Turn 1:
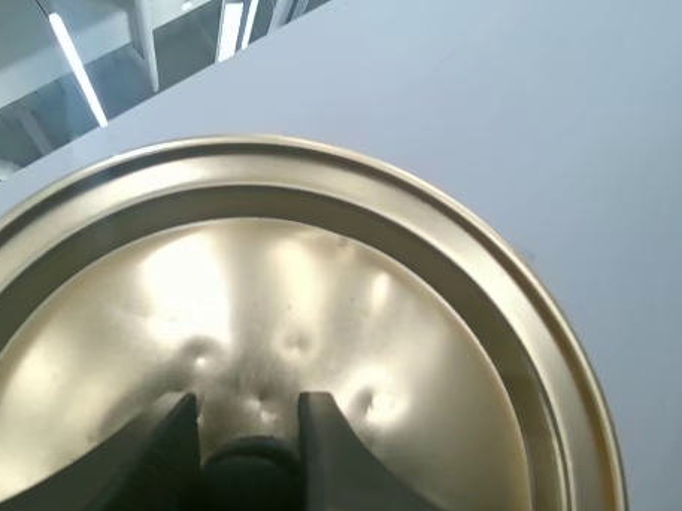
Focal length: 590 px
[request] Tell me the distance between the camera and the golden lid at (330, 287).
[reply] 14.8 centimeters.
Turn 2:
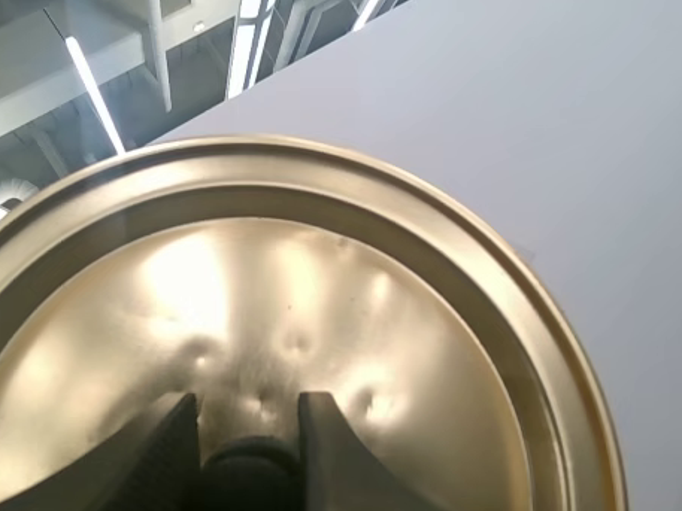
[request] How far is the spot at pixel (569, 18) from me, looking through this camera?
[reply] 26.9 centimeters.
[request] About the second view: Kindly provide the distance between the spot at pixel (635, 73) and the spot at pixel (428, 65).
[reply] 10.4 centimeters.
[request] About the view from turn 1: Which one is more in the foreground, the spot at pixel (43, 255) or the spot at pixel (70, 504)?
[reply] The spot at pixel (70, 504).
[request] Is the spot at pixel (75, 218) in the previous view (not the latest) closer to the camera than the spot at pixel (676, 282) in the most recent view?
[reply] Yes.
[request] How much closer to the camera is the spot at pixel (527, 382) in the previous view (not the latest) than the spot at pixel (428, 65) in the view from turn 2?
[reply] 10.3 centimeters.
